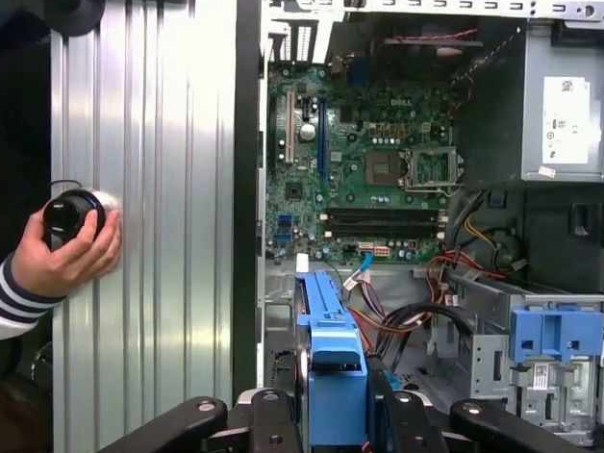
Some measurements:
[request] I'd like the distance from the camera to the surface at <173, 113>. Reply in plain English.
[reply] The distance between the lens and the surface at <173, 113> is 19.1 in.
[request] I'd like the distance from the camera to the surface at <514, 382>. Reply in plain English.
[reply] The distance between the lens and the surface at <514, 382> is 13.6 in.
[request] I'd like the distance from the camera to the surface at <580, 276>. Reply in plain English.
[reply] The distance between the lens and the surface at <580, 276> is 15.3 in.
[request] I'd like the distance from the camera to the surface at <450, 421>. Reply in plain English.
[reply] The distance between the lens and the surface at <450, 421> is 4.2 in.
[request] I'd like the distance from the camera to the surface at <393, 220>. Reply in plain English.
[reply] The distance between the lens and the surface at <393, 220> is 18.8 in.
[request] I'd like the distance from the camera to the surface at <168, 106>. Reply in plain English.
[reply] The distance between the lens and the surface at <168, 106> is 19.1 in.
